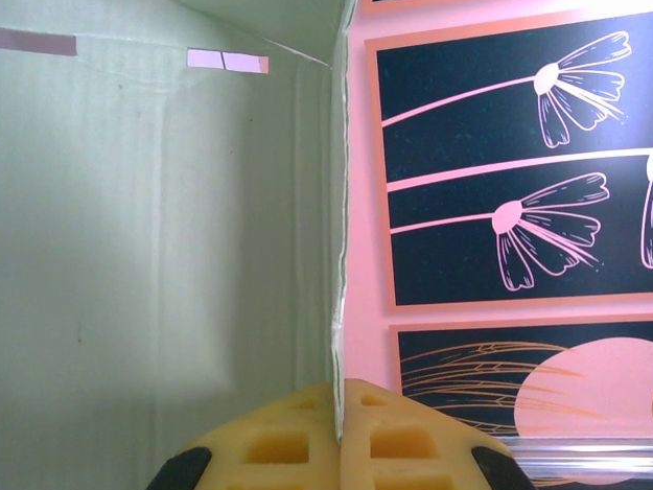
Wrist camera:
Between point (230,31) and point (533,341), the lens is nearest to point (230,31).
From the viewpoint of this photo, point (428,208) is 48cm away.
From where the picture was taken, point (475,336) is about 55cm away.
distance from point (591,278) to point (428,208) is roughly 22cm
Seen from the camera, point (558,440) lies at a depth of 62cm.
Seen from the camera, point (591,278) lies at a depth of 50cm.
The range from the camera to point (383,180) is 47cm.
